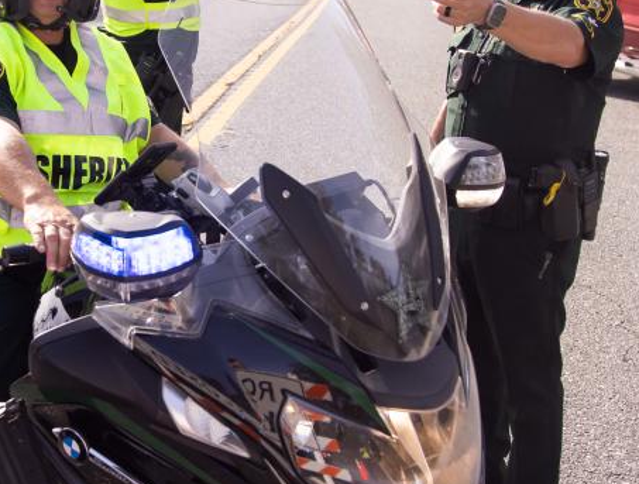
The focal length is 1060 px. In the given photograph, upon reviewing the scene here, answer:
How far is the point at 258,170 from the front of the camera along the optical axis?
7.02 feet

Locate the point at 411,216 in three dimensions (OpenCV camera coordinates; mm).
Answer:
(181, -50, 2097)

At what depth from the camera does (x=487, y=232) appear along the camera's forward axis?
10.3ft

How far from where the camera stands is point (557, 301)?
3223 mm

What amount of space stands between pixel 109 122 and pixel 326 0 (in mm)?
662

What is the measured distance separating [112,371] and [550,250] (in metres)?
1.57

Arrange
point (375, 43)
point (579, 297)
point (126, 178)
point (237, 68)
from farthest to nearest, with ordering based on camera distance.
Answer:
1. point (375, 43)
2. point (237, 68)
3. point (579, 297)
4. point (126, 178)

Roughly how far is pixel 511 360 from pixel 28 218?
1621 millimetres

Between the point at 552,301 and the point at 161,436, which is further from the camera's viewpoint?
the point at 552,301

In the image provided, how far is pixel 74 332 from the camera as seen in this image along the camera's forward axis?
2.08 m

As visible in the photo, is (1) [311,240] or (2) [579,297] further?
(2) [579,297]

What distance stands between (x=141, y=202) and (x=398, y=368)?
2.41 ft

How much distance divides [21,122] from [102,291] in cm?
98

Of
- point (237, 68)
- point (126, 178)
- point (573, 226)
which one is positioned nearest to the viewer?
point (126, 178)

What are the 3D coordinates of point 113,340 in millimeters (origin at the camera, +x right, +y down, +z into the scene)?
(-395, 189, 2052)

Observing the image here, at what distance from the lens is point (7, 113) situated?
2.59 meters

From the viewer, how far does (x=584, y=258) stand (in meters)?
5.88

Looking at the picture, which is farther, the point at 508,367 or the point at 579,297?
the point at 579,297

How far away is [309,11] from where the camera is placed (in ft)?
8.44

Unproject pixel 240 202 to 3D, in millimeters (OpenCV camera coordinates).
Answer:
(-156, -78, 2105)

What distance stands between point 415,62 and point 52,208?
33.8 feet

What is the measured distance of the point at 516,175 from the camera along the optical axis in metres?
3.11

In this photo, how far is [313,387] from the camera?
73.4 inches
